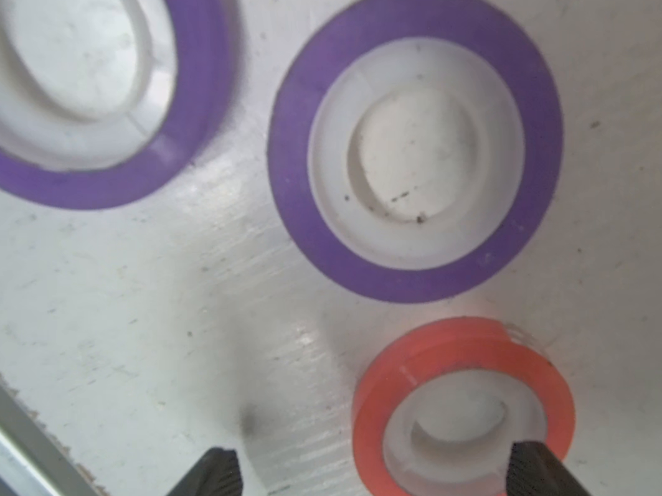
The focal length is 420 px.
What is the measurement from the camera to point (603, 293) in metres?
0.10

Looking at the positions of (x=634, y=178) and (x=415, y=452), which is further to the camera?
(x=415, y=452)

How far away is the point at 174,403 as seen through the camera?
101 millimetres

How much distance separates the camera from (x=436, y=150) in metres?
0.08

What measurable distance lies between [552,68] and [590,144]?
0.056 feet

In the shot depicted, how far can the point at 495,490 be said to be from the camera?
0.371ft

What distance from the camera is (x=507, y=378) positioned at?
10.0 centimetres

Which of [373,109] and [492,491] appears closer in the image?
[373,109]

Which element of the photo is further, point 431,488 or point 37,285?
point 431,488

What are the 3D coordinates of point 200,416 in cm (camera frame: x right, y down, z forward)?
(-3.1, 3.7, 10.3)

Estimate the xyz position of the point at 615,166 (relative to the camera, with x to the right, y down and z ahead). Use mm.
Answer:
(59, -16, 84)

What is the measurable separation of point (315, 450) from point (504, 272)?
0.205ft

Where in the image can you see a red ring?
(462, 350)

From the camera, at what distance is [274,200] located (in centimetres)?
8.3

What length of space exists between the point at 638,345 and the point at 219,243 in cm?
10.2

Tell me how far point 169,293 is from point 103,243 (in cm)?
1.6

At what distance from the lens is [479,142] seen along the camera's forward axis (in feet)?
0.26

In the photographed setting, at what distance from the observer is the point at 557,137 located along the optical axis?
0.08 meters
